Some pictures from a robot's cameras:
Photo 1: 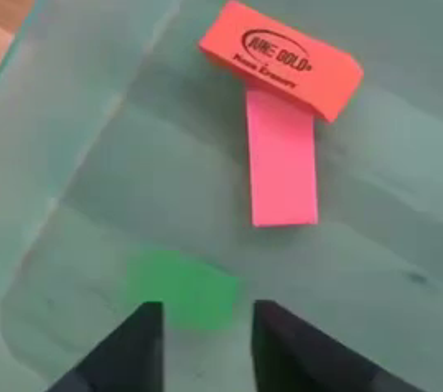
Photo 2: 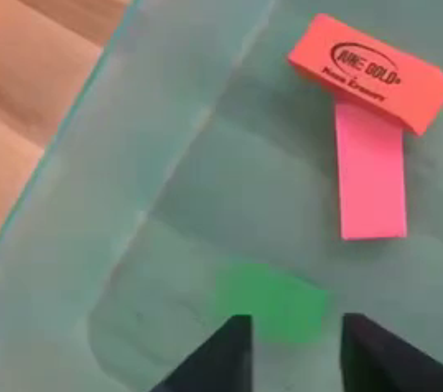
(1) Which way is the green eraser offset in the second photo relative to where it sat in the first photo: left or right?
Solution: right
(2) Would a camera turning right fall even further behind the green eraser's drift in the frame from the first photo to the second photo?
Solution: no
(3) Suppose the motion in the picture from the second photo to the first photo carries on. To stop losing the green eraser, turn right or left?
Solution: left
